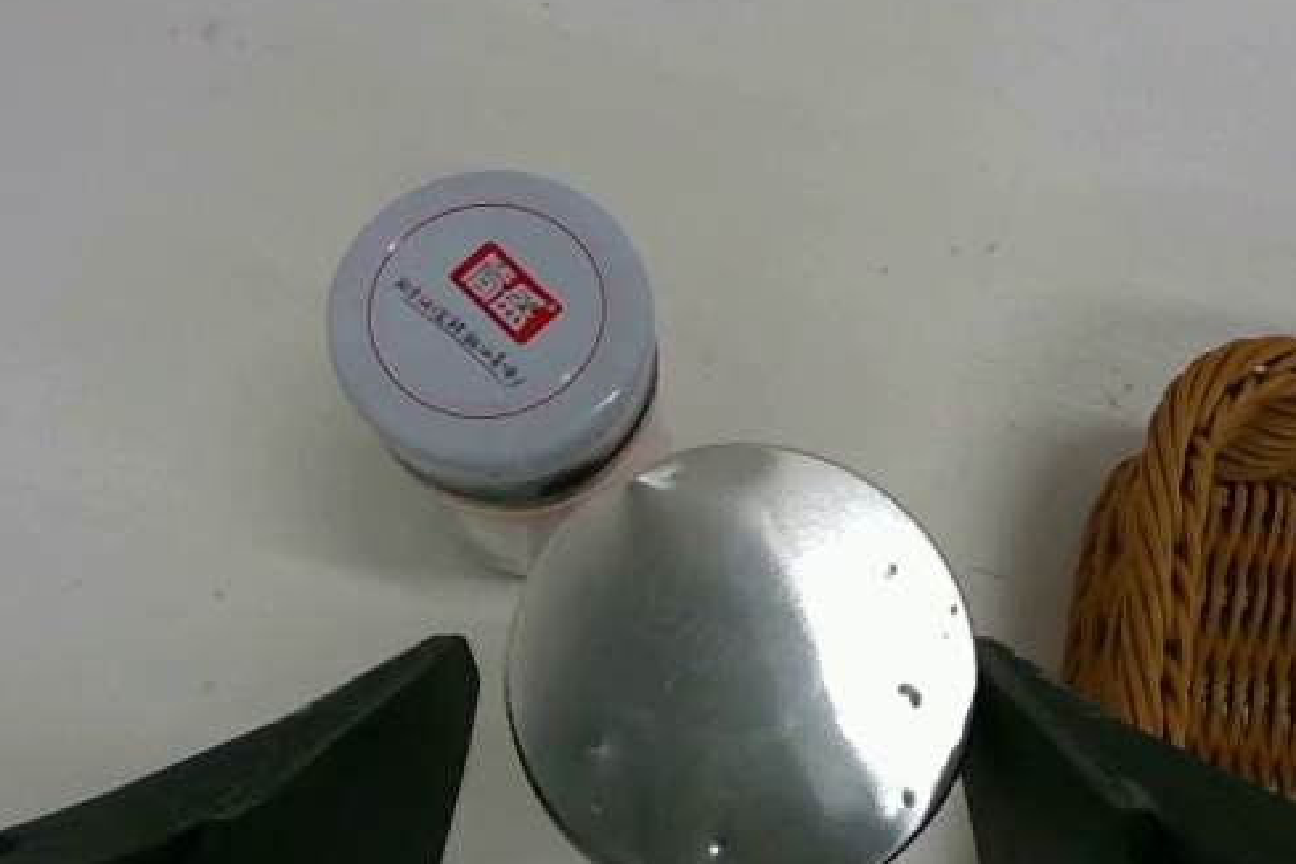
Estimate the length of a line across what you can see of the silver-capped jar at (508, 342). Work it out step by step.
True size ~ 6.0 cm
Edge pixels: (391, 448), (628, 236)
Apparent size = sqrt((628 - 391)**2 + (448 - 236)**2) = 318 px
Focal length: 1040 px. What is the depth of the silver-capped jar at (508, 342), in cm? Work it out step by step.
Distance = focal length * true size / apparent size = 1040 * 6.0 / 318 = 19.6 cm
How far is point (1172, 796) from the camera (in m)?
0.087
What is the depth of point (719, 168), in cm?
31.3
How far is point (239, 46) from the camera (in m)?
0.315
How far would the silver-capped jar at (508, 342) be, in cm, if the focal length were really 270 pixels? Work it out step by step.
Distance = focal length * true size / apparent size = 270 * 6.0 / 318 = 5.1 cm
